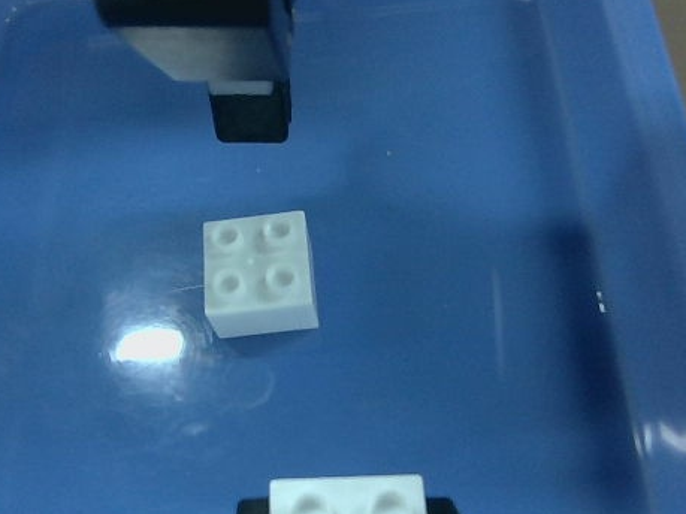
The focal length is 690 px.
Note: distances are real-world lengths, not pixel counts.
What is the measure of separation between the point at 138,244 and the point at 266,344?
6.0cm

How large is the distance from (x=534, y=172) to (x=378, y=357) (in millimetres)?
83

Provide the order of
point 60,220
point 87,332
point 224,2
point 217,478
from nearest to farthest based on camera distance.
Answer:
point 224,2 → point 217,478 → point 87,332 → point 60,220

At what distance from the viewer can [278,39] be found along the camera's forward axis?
0.120 m

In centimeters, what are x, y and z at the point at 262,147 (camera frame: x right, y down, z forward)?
(-2.9, -4.0, 25.1)

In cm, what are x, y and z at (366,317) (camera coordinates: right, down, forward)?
(0.7, 1.9, 21.8)

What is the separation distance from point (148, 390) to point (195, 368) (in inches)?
0.63

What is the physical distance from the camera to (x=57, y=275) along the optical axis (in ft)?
0.767

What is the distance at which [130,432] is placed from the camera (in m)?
0.206

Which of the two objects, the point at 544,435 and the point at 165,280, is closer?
the point at 544,435

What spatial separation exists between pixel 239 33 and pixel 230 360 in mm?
125

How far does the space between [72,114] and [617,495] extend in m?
0.229

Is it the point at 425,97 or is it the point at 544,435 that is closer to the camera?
the point at 544,435

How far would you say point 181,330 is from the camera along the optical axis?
221 millimetres

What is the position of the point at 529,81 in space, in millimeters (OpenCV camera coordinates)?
(66, -62, 256)

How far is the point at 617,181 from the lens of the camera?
216mm

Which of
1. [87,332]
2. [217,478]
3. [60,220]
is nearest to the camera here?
[217,478]

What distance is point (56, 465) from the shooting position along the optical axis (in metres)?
0.203

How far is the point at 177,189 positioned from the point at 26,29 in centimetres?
11.2

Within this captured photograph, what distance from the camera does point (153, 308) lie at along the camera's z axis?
0.739ft

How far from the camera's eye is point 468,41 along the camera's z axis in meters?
0.266

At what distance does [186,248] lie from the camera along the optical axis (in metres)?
0.235

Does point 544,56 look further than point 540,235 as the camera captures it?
Yes
